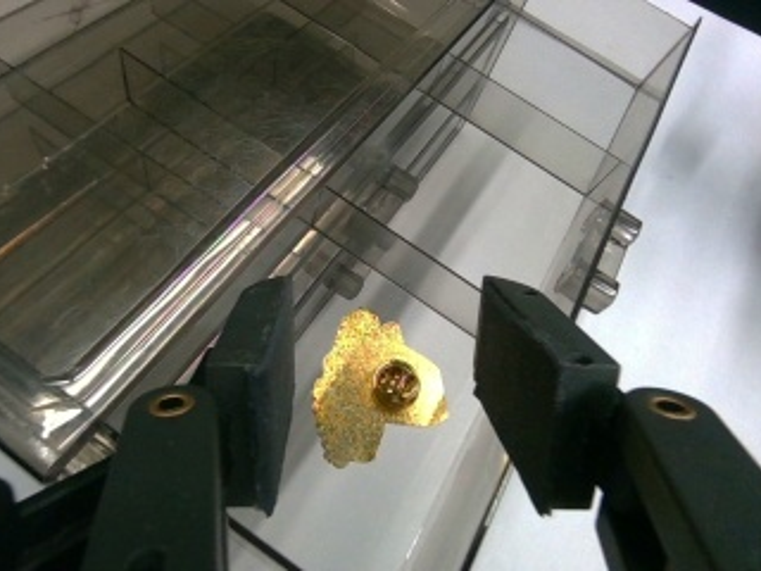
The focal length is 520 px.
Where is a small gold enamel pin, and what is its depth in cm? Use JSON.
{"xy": [379, 386], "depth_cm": 9.6}
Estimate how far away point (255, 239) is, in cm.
10.0
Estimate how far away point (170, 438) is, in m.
0.060
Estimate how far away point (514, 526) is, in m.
0.184
